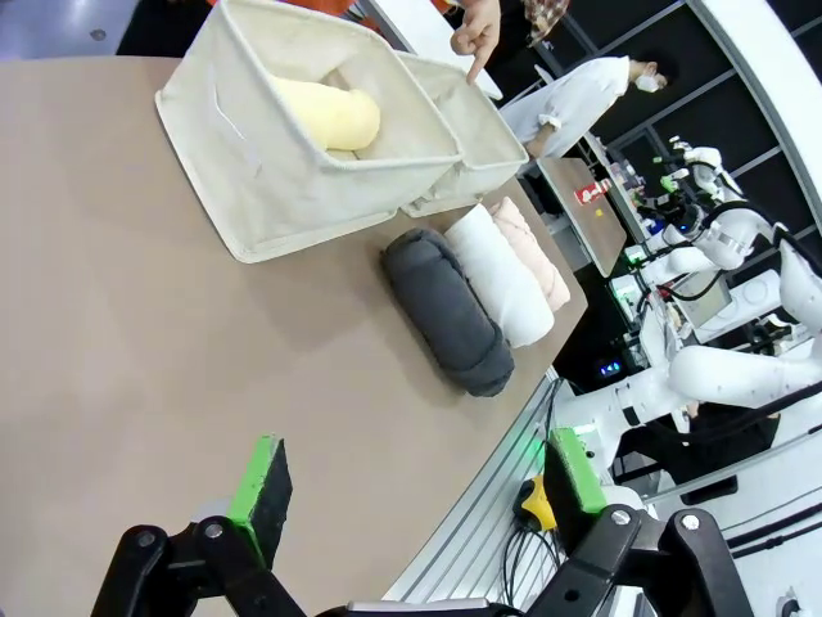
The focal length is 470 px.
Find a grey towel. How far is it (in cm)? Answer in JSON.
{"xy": [448, 310], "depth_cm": 51.0}
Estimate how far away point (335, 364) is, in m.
0.43
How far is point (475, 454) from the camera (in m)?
0.53
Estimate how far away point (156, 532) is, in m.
0.09
